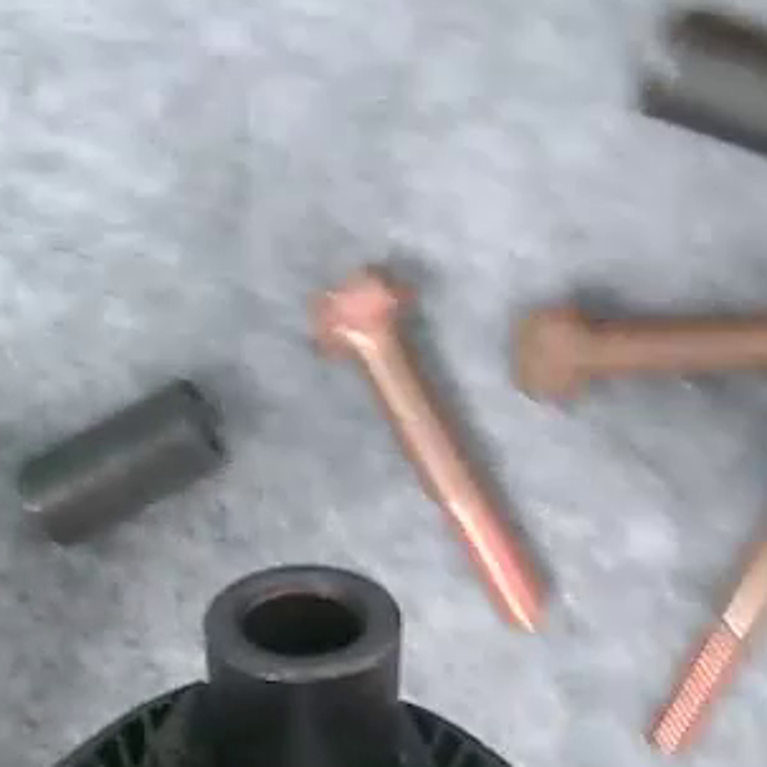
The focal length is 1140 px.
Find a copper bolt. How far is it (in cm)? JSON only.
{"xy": [355, 315], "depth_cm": 19.5}
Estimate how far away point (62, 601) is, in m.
0.226
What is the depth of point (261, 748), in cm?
10.8
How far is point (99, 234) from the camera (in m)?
0.207
